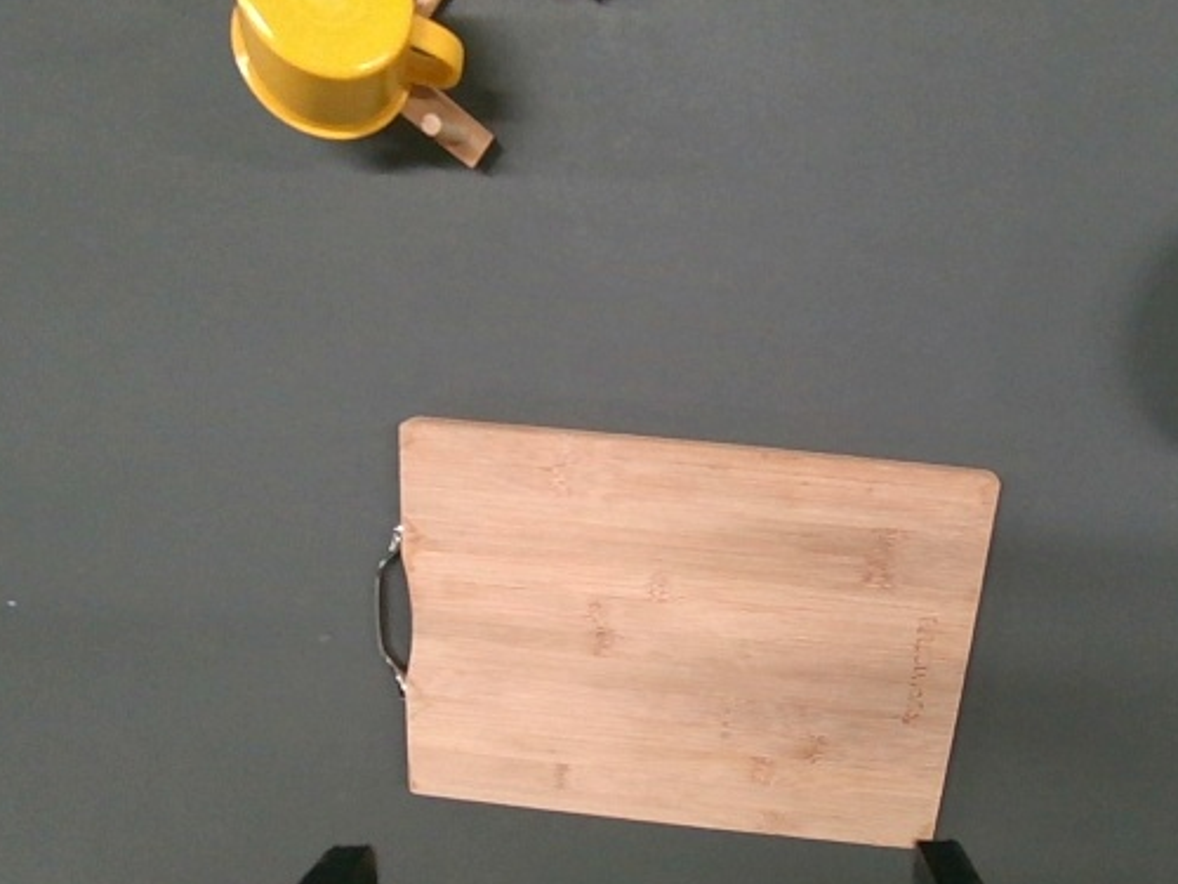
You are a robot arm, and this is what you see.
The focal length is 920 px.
1. How broad is the cutting board (cm)?
32.5 centimeters
